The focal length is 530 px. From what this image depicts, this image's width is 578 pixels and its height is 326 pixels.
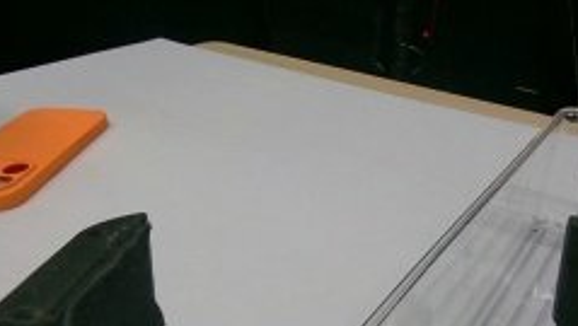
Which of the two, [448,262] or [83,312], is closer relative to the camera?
[83,312]

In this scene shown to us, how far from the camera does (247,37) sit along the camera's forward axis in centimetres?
169.8

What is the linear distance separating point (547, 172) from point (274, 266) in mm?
161

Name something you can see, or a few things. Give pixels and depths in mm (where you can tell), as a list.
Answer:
- clear plastic tray (426,259)
- orange phone case (10,155): 386 mm

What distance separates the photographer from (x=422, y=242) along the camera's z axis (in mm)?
300

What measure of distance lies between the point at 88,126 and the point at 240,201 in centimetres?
16.7

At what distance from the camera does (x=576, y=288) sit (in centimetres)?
9.1

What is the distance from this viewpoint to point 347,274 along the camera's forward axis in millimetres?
275

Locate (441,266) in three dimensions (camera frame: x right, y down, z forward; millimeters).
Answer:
(50, 34, 169)

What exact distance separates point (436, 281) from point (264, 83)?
0.419m

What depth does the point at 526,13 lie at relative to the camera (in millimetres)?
1835

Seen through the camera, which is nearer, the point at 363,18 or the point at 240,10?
the point at 240,10

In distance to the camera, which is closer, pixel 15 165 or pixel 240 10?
pixel 15 165

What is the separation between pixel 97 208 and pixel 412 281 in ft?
0.814

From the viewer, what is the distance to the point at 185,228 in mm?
318

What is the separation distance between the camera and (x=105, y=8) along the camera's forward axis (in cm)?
119.3

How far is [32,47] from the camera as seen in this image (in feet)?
3.472

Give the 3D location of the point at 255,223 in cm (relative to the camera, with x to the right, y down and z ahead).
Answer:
(-2.0, 3.7, 32.2)
